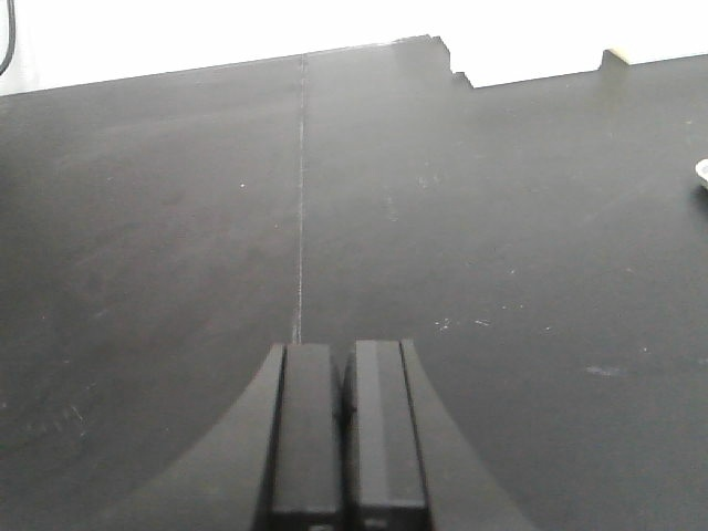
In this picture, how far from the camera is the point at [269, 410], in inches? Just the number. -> 3.5
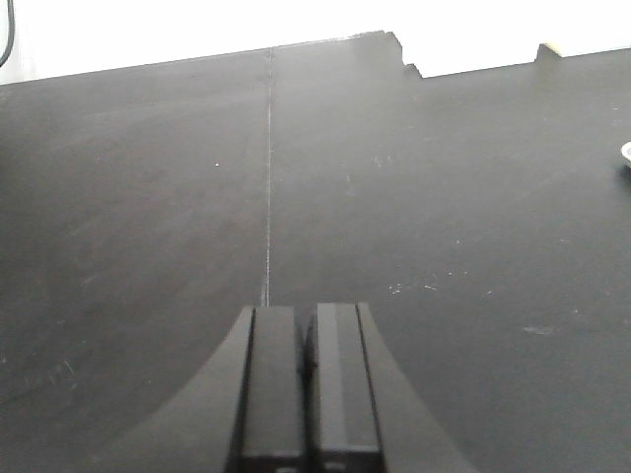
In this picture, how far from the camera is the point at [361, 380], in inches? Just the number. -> 3.4
